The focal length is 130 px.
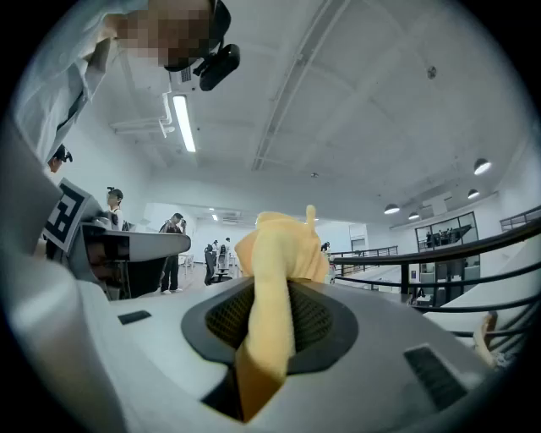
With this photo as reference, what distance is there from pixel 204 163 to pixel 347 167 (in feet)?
14.280

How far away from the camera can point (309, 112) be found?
205.8 centimetres

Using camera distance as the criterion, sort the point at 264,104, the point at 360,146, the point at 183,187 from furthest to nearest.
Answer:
the point at 183,187 → the point at 360,146 → the point at 264,104

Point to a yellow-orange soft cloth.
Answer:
(275, 254)

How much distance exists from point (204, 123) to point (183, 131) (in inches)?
26.98

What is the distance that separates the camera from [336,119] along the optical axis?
7.001ft

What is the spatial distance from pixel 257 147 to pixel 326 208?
2.938m

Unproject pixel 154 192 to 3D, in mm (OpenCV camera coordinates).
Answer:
(-3309, -629, 2851)

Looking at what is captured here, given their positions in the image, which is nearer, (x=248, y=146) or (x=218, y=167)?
(x=248, y=146)

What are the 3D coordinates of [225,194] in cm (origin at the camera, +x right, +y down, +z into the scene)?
(-126.7, -56.4, 338.0)

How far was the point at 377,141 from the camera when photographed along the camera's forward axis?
2.427 meters

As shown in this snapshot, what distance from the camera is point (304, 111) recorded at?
2049 millimetres

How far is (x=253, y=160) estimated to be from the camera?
3254mm

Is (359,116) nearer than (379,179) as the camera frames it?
Yes

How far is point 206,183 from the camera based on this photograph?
3289 mm

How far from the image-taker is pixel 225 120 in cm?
214.4

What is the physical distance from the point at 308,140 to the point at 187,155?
3.180 meters

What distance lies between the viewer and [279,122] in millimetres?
2119
